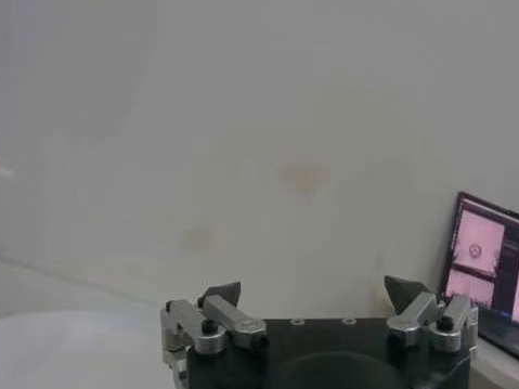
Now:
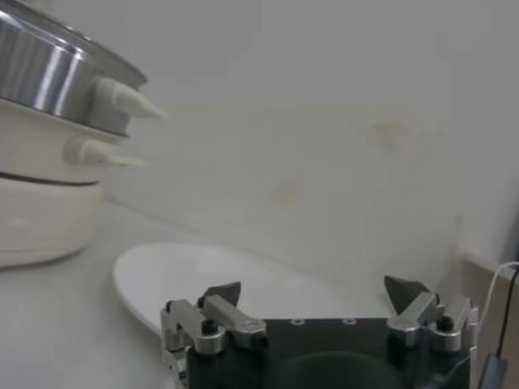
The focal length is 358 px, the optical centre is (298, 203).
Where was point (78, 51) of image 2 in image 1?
out of view
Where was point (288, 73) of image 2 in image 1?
[195, 116]
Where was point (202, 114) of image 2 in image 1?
[101, 160]
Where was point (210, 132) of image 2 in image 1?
[111, 179]
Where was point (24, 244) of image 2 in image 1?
out of view
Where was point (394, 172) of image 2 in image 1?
[311, 216]
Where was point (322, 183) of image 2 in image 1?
[234, 230]
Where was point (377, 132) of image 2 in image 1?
[291, 176]
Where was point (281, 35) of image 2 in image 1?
[186, 78]
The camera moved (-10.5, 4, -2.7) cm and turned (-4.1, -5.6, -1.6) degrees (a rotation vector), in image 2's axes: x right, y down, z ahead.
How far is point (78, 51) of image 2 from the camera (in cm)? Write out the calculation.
Match in image 1: out of view, so can't triangulate
Estimated depth ≈ 30.8 cm
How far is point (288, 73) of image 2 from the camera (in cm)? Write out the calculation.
Match in image 1: (195, 116)
Lens distortion: small
Corrected for the turn = (195, 116) rotated by (4.1, 5.6, 1.6) degrees = (233, 88)
Disparity in x = 233 - 288 = -55 px
Pixels from centre = 233 - 298 = -65 px
Depth = (focal length × move right - pixels from centre × move ahead) / disparity = (358 × (-10.5) - (-65) × (-2.7)) / (-55) = (-3759 - 175.5) / (-55) = -3934.5 / (-55) = 71.5 cm
